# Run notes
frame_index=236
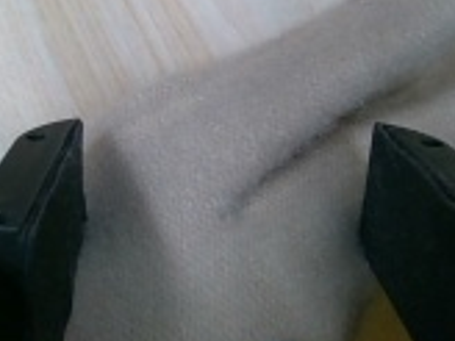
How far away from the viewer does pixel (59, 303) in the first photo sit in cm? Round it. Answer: 8 cm
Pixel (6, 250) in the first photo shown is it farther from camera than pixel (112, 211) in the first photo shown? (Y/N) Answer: N
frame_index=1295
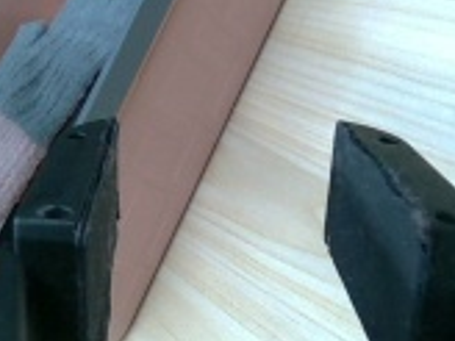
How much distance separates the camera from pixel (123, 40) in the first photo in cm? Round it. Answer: 13 cm
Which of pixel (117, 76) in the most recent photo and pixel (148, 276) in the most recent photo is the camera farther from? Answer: pixel (148, 276) in the most recent photo
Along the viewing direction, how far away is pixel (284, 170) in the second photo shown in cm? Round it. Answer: 29 cm
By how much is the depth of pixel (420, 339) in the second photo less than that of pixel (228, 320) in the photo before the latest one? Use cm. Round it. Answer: 2 cm
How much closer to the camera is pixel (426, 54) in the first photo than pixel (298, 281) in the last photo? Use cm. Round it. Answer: 16 cm
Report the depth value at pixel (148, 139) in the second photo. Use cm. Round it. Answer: 28 cm
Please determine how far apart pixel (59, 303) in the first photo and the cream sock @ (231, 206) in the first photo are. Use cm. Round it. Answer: 3 cm
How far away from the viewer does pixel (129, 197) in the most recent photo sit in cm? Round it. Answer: 28 cm
